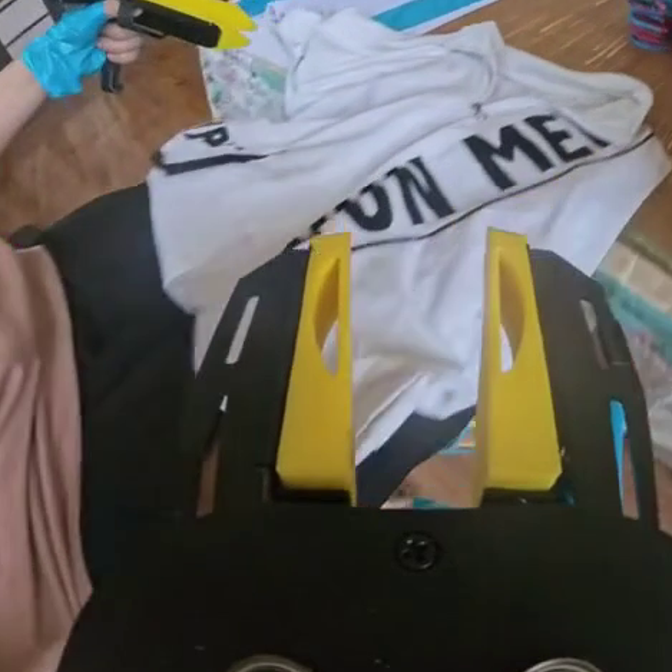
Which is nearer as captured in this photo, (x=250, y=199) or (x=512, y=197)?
(x=512, y=197)

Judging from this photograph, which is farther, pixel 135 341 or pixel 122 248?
pixel 122 248

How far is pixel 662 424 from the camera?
50.7cm

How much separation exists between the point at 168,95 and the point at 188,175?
2.320m

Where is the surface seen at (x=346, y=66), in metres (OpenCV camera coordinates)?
(0.001, -0.478, 0.616)

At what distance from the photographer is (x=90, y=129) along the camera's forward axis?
2.321 metres

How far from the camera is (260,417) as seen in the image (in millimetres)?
76

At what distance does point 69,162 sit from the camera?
87.38 inches

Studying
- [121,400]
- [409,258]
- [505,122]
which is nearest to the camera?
[121,400]

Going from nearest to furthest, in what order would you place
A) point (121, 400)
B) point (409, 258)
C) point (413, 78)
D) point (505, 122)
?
point (121, 400)
point (409, 258)
point (505, 122)
point (413, 78)

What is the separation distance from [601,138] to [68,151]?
121.52 inches

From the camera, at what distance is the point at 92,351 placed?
1.218ft

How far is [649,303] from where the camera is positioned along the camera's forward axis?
14.29 inches

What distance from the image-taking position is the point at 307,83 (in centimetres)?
63.6

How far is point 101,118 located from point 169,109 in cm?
74.0

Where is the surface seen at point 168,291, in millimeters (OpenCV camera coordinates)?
(-184, -41, 426)

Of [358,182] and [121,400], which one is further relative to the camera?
[358,182]

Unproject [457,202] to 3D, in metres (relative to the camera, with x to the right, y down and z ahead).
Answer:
(0.147, -0.160, 0.453)

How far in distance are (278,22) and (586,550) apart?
1.047 metres

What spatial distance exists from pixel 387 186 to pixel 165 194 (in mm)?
291

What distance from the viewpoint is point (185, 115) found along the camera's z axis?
201.1 cm

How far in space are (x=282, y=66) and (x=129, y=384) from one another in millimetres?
696

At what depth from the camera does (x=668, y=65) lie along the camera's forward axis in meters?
0.464
